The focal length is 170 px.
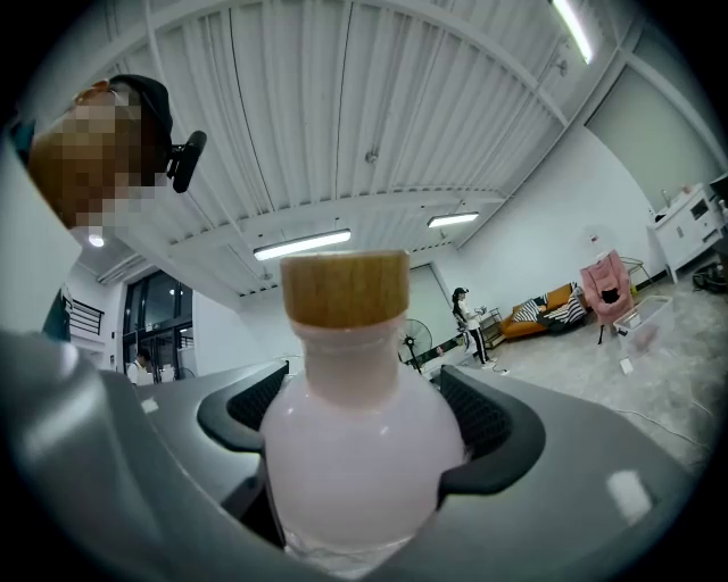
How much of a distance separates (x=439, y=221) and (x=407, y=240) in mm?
1159

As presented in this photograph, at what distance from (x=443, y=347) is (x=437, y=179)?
3568mm

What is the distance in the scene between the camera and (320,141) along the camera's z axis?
1276 mm

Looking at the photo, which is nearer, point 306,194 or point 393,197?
point 306,194

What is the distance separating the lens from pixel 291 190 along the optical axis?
5.405 ft

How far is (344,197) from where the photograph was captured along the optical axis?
6.593 ft

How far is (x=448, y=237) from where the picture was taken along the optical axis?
425.1 cm

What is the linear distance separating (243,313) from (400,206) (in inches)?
146.77

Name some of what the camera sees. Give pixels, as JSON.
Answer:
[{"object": "pale pink container", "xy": [357, 449]}, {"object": "wooden cap", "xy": [346, 287]}]

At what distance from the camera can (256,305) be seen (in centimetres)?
342.2

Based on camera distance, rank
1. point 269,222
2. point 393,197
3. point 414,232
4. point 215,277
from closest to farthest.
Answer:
point 269,222, point 393,197, point 215,277, point 414,232

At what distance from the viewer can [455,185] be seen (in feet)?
7.834

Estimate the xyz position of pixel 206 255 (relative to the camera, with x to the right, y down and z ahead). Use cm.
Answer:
(-224.2, -43.9, 191.6)

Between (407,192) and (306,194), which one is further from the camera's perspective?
(407,192)

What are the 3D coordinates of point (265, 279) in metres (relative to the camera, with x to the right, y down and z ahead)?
(-1.457, -0.104, 2.329)

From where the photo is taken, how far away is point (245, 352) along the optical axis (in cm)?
306.7

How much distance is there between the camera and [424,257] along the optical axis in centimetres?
442.1

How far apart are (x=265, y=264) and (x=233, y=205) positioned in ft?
4.245
